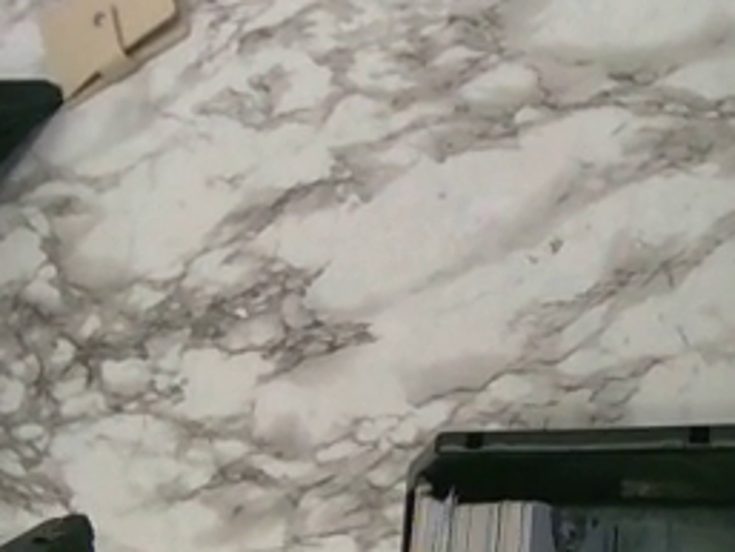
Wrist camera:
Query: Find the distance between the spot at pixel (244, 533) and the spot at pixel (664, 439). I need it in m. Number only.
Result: 0.256
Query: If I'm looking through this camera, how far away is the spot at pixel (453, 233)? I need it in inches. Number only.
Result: 22.7
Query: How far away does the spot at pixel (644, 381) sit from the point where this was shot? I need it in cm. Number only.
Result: 49.1
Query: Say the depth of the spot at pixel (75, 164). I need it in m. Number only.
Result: 0.754
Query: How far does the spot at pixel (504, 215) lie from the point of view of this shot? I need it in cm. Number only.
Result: 56.4
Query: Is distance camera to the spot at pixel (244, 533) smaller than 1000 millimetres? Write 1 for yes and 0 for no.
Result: 1
